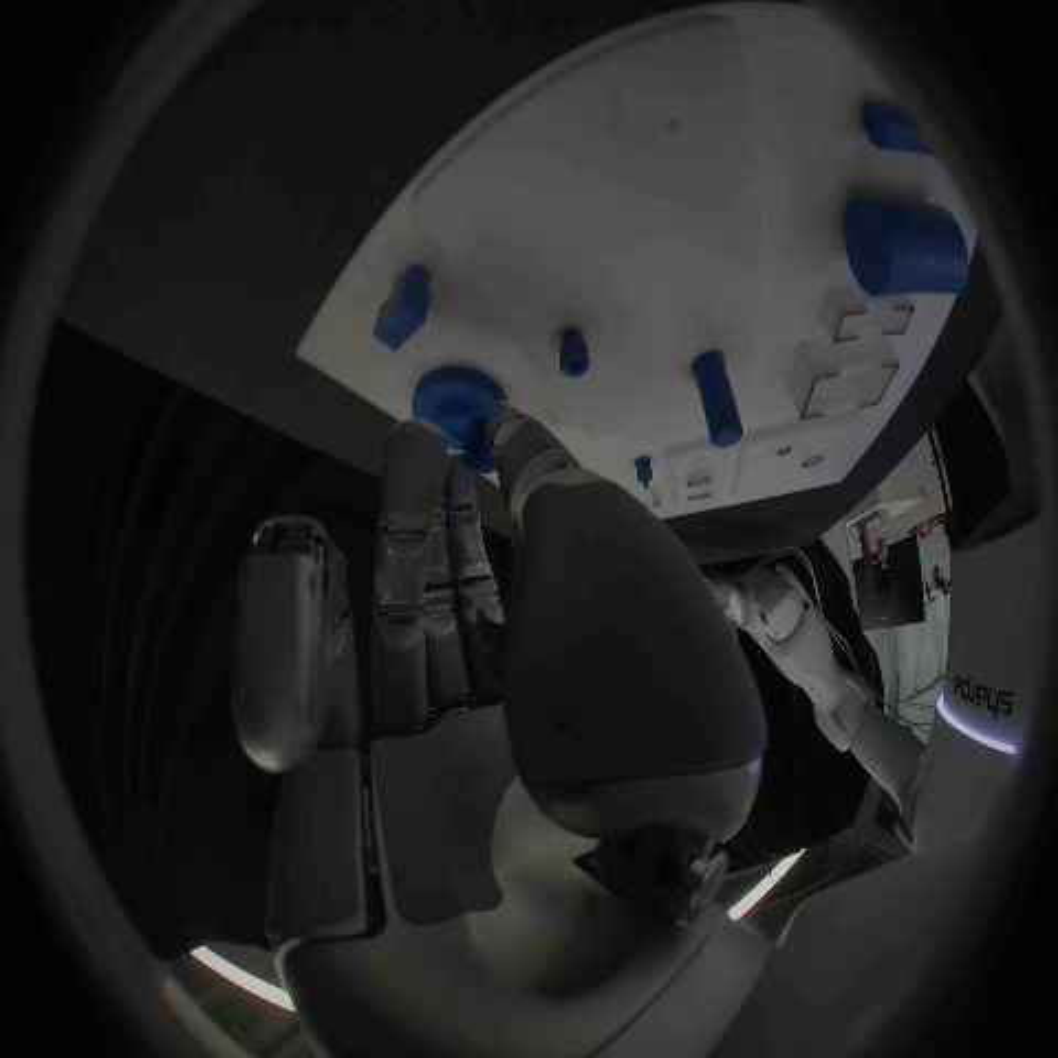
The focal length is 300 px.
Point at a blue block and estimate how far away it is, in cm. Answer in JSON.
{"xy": [406, 309], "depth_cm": 9.4}
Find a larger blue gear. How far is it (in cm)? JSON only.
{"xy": [457, 402], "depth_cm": 16.1}
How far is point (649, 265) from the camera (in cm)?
8.8
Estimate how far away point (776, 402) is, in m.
0.159
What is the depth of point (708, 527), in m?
0.410
